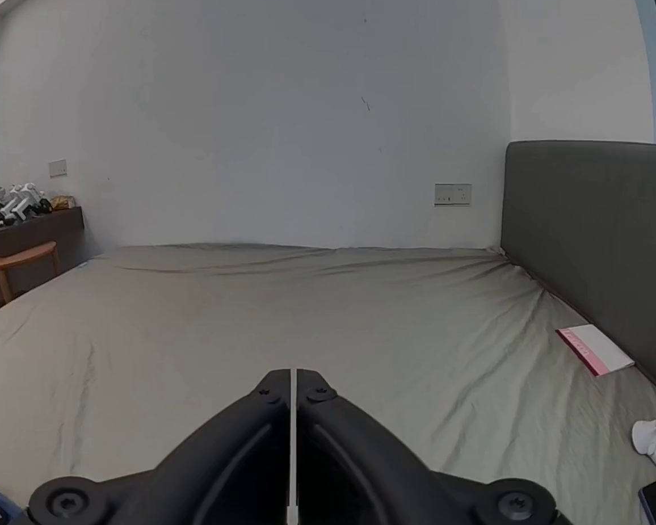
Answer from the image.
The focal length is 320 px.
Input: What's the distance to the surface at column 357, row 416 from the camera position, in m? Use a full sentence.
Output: From the lens, the surface at column 357, row 416 is about 0.082m away.
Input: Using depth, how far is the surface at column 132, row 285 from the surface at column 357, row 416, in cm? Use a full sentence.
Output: The actual distance between the surface at column 132, row 285 and the surface at column 357, row 416 is close to 120.4cm.
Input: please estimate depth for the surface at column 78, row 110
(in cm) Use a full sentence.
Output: The surface at column 78, row 110 has a depth from the camera of 130.2cm.
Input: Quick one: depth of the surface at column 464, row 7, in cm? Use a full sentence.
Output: The camera is separated from the surface at column 464, row 7 by 104.8cm.
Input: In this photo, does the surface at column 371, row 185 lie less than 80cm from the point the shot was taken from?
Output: no
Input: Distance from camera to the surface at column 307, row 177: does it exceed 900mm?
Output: yes
